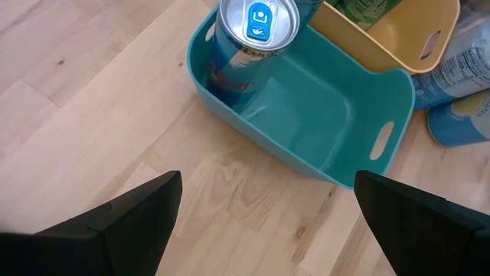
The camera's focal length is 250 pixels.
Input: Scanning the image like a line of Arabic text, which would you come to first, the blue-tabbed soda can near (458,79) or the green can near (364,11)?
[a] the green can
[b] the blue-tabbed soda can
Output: b
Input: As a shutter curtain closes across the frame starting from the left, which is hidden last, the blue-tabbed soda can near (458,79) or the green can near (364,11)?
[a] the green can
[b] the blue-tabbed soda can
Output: b
